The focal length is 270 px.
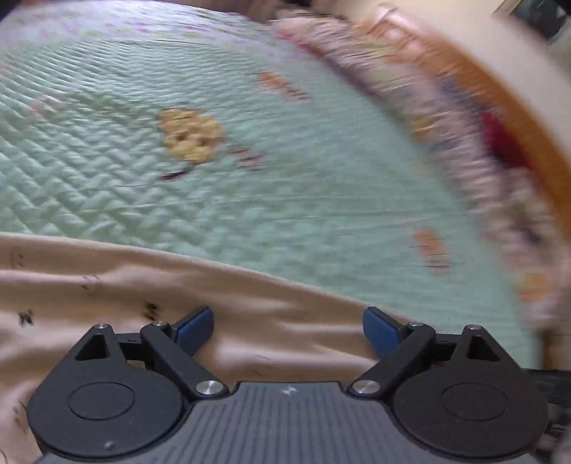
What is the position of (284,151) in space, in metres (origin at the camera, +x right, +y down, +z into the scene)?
(-0.005, -0.112, 0.305)

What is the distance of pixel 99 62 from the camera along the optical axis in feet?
0.816

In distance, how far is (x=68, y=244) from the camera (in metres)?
0.118

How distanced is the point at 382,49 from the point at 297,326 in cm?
118.3

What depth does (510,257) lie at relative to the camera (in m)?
0.531

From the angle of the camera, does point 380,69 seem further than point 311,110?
Yes

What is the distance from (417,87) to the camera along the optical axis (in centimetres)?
70.3

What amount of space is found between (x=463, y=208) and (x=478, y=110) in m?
0.378

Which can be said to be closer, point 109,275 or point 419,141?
point 109,275

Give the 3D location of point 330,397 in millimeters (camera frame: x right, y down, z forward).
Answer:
(10, 37, 57)

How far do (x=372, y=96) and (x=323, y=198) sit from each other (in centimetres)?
75.3

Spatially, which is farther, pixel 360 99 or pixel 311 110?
pixel 360 99

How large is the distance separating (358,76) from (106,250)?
1.002 m

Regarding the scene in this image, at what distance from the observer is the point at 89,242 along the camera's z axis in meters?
0.127

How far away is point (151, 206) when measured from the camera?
175mm

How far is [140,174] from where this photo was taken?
18.5 cm

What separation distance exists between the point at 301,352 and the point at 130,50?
0.523 metres

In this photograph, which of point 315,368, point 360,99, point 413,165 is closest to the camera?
point 315,368

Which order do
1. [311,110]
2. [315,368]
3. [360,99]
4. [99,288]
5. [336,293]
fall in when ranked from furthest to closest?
[360,99], [311,110], [336,293], [315,368], [99,288]

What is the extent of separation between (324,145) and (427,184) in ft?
0.985

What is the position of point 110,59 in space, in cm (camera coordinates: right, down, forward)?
(-27.8, -29.0, 26.5)

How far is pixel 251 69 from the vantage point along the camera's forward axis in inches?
17.79

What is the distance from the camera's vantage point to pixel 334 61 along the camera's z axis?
0.881 metres
